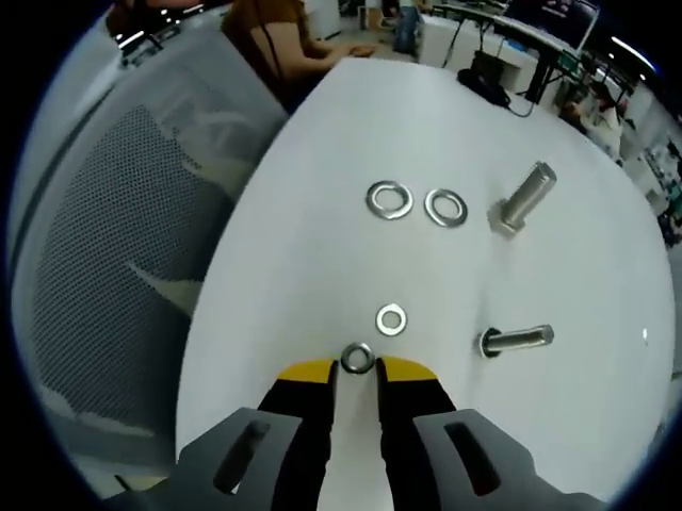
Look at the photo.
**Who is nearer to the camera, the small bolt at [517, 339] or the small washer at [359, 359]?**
the small bolt

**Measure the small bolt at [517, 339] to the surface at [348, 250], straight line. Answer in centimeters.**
11.6 centimeters

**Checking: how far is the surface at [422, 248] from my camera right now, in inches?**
5.9 inches

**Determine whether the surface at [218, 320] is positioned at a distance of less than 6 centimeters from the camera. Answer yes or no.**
no

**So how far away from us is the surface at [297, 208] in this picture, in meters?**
0.168 meters

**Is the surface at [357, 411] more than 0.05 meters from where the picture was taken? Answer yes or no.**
yes

